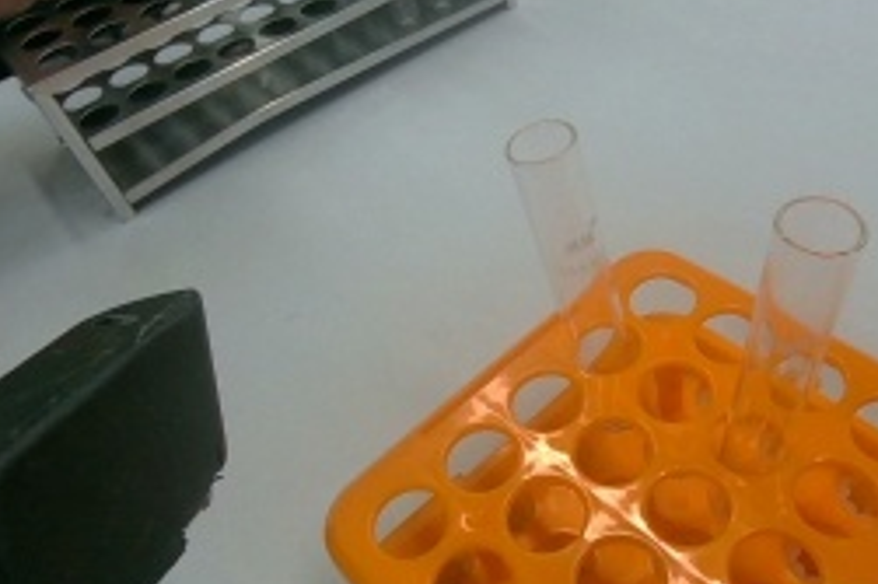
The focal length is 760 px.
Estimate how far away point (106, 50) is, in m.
0.32
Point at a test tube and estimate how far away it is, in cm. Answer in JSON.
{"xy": [816, 243], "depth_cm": 12.7}
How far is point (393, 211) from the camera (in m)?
0.33
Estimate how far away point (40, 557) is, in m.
0.06
